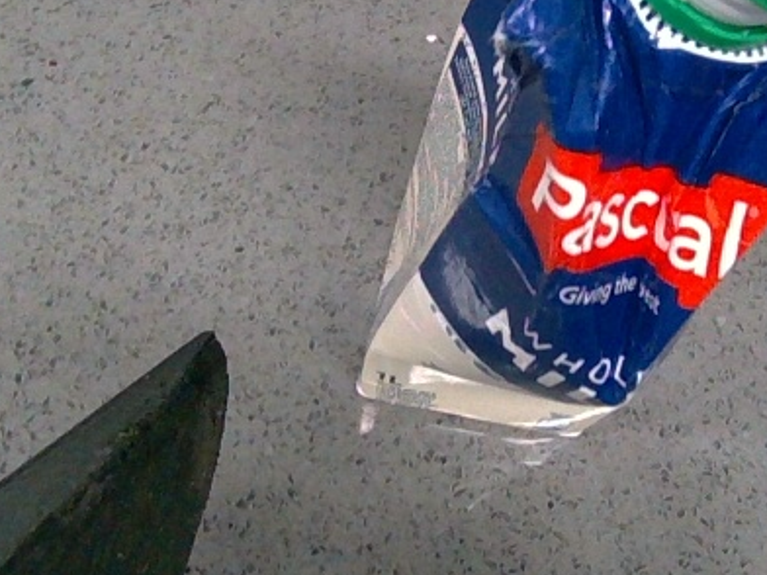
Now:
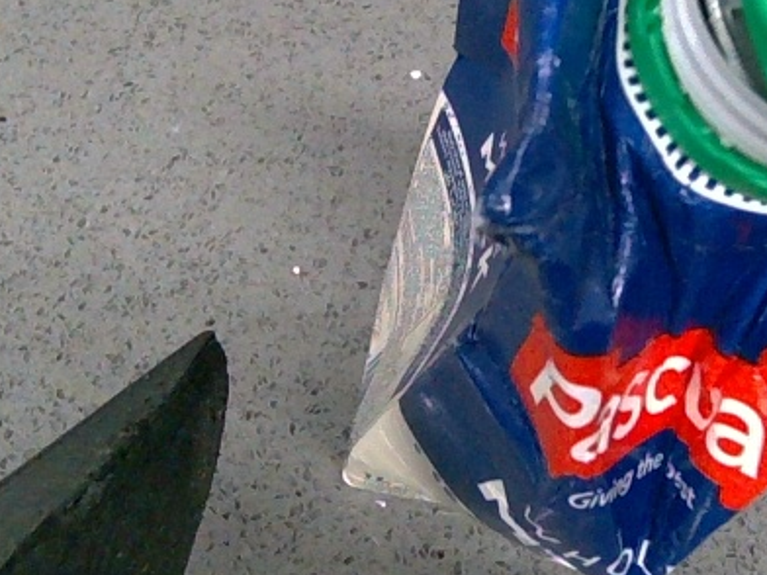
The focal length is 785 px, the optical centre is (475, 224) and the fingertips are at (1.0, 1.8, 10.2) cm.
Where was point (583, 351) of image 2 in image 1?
[572, 147]
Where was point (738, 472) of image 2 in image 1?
[692, 273]
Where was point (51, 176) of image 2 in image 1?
[97, 115]
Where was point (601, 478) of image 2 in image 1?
[586, 275]
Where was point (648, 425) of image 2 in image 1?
[624, 247]
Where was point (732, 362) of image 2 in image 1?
[690, 189]
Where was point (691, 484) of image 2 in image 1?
[657, 293]
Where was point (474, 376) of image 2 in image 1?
[486, 214]
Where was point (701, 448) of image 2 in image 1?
[665, 263]
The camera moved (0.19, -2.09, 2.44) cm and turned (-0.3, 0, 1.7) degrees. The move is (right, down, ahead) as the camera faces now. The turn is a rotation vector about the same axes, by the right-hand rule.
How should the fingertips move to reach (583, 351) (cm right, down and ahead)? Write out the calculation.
Same point in image 1: (572, 147)
Lens distortion: small
Corrected for the turn = (572, 147) rotated by (0.3, 0, -1.7) degrees = (570, 140)
Parallax in y = 140 − 351 = -211 px
Pixels from centre = 140 − 224 = -84 px
Depth = (focal length × move down − pixels from centre × move ahead) / parallax = (785 × (-2.09) − (-84) × 2.44) / (-211) = (-1640.65 − (-204.96)) / (-211) = -1435.69 / (-211) = 6.8 cm
Right of the camera = (x − centre x) × depth / focal length = (583 − 475) × 6.8 / 785 = 0.9 cm
Down from the camera = (y − centre y) × depth / focal length = (351 − 224) × 6.8 / 785 = 1.1 cm
From the fingertips = (right, down, depth) − fingertips = (0.9, 1.1, 6.8) − (1.0, 1.8, 10.2) = (-0.1, -0.7, -3.4) cm
If I closed now, would that point be between the fingertips? no
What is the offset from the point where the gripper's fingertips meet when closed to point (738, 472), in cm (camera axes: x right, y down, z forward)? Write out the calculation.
Same point in image 1: (692, 273)
Lens distortion: small
Corrected for the turn = (692, 273) rotated by (0.3, 0, -1.7) degrees = (693, 262)
Parallax in y = 262 − 472 = -210 px
Pixels from centre = 262 − 224 = 38 px
Depth = (focal length × move down − pixels from centre × move ahead) / parallax = (785 × (-2.09) − 38 × 2.44) / (-210) = (-1640.65 − 92.72) / (-210) = -1733.37 / (-210) = 8.3 cm
Right of the camera = (x − centre x) × depth / focal length = (738 − 475) × 8.3 / 785 = 2.8 cm
Down from the camera = (y − centre y) × depth / focal length = (472 − 224) × 8.3 / 785 = 2.6 cm
From the fingertips = (right, down, depth) − fingertips = (2.8, 2.6, 8.3) − (1.0, 1.8, 10.2) = (1.8, 0.8, -1.9) cm
If I closed now, would that point be between the fingertips? yes
